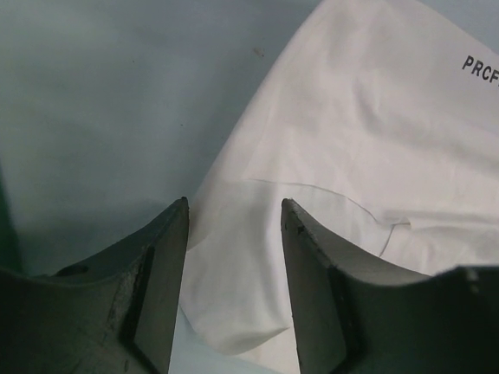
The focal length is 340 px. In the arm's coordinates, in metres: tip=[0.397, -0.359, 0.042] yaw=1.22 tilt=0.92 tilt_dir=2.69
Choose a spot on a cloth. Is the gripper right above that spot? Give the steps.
Cloth: at (376, 123)
Spot straight below the gripper: (227, 204)
Gap right in the picture ≈ 0.083 m
Gap up in the picture ≈ 0.043 m
Picture right, in the arm's axes = (cos(yaw), sin(yaw)) = (cos(1.22), sin(1.22)) = (0.344, 0.939)
Picture up, in the arm's axes = (-sin(yaw), cos(yaw)) = (-0.939, 0.344)
Move = gap right * picture right + gap up * picture up = 0.083 * (0.344, 0.939) + 0.043 * (-0.939, 0.344) = (-0.012, 0.093) m
Target = tip + move = (0.397, -0.359) + (-0.012, 0.093) = (0.385, -0.266) m
Distance to move = sqrt((-0.012)^2 + 0.093^2) = 0.094 m
Lined up (within 0.02 m)? 0.094 >= 0.02, so no
